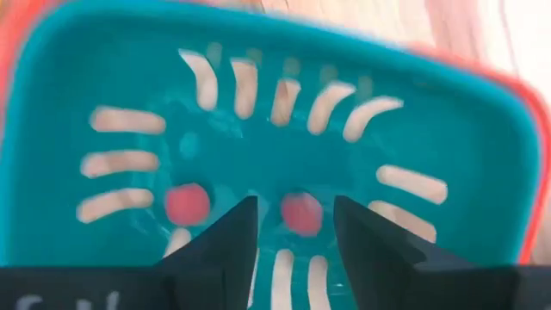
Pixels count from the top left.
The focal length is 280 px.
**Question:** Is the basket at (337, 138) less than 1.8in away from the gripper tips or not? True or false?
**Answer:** False

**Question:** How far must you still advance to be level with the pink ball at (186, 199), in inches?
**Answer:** It's 2.9in.

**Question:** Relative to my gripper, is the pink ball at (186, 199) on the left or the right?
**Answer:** Left!

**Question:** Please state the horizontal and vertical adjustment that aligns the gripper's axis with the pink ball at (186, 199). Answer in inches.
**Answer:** Go 2.8in left and 1.5in down.

